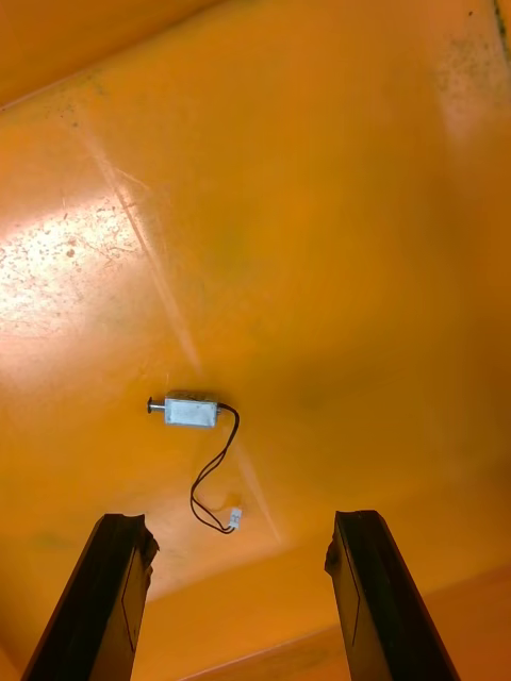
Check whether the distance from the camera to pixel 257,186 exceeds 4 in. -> Yes
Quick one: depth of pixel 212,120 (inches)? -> Approximately 6 in
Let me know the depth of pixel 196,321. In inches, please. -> Approximately 7 in
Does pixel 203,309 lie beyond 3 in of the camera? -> Yes
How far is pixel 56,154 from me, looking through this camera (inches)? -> Approximately 6 in
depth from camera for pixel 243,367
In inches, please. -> Approximately 7 in
